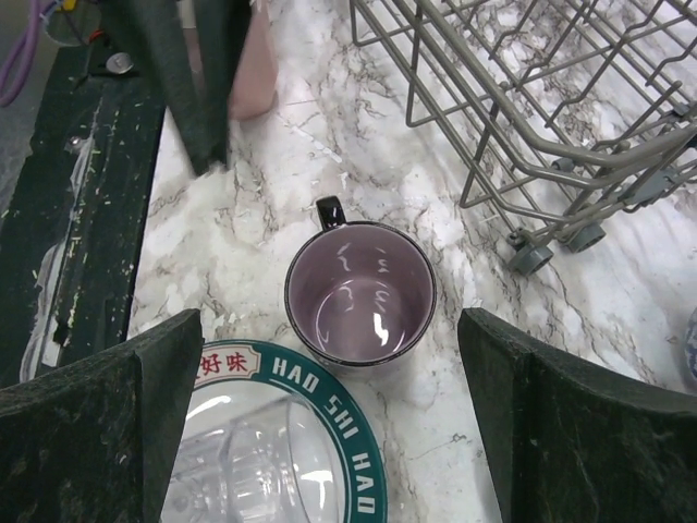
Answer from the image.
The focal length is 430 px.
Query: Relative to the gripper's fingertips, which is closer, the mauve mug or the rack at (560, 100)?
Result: The mauve mug.
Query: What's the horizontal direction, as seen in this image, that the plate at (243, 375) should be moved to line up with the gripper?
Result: Right.
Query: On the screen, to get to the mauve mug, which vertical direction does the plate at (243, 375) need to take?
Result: Up.
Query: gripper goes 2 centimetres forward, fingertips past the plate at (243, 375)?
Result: No.
